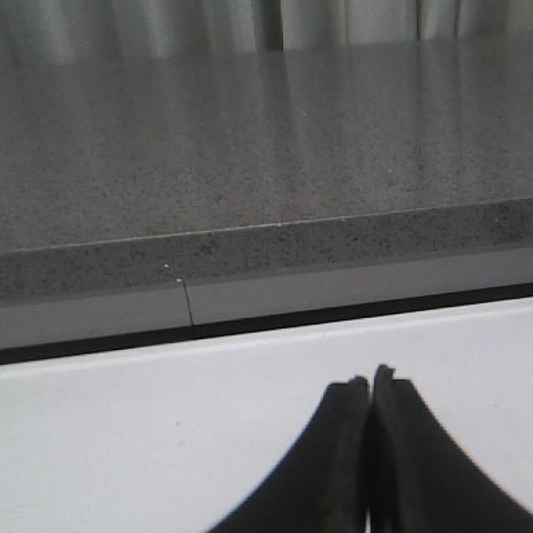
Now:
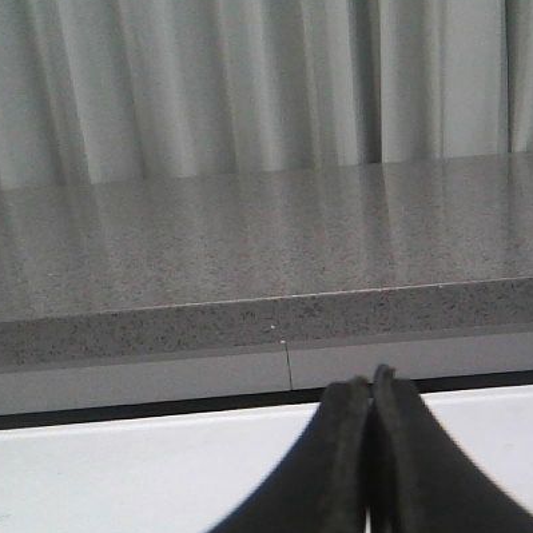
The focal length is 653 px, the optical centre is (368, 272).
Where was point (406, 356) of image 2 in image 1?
[310, 287]
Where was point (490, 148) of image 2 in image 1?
[398, 34]
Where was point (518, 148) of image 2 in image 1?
[427, 35]
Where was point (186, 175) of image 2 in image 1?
[62, 62]
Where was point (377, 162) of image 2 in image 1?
[277, 48]
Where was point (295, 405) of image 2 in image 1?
[199, 341]
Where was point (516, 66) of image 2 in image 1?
out of view
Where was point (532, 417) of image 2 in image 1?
[433, 345]
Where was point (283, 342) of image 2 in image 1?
[180, 280]
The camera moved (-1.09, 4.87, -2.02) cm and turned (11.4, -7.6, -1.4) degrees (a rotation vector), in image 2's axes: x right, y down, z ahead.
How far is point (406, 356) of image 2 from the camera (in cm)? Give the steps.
In image 1: (310, 287)
Lens distortion: small
Corrected for the turn = (310, 287) rotated by (-11.4, 7.6, 1.4) degrees = (395, 419)
Parallax in y = 419 - 356 = 63 px
Pixels from centre = 419 - 272 = 147 px
Depth = (focal length * move down - pixels from centre * move ahead) / parallax = (653 * 4.87 - 147 * (-2.02)) / 63 = (3180.11 - (-296.94)) / 63 = 3477.05 / 63 = 55.2 cm
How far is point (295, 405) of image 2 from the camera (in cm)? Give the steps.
In image 1: (199, 341)
Lens distortion: small
Corrected for the turn = (199, 341) rotated by (-11.4, 7.6, 1.4) degrees = (281, 470)
Parallax in y = 470 - 405 = 65 px
Pixels from centre = 470 - 272 = 198 px
Depth = (focal length * move down - pixels from centre * move ahead) / parallax = (653 * 4.87 - 198 * (-2.02)) / 65 = (3180.11 - (-399.96)) / 65 = 3580.07 / 65 = 55.1 cm
